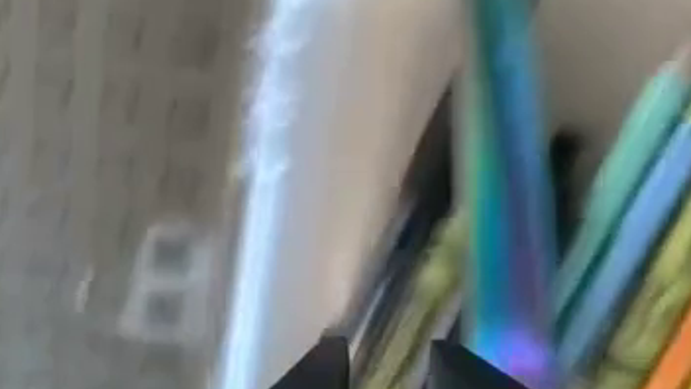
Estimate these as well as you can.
Which object lies further away from the lens, the spot at 250,203 or the spot at 595,109?
Answer: The spot at 250,203
What distance separates the spot at 277,44 from the camera?
Answer: About 0.135 meters
Does the spot at 220,277 lie beyond 0.23 meters of the camera? (Y/N)
Answer: N
At what distance from the camera does the spot at 419,388 appear?
Answer: About 0.133 meters
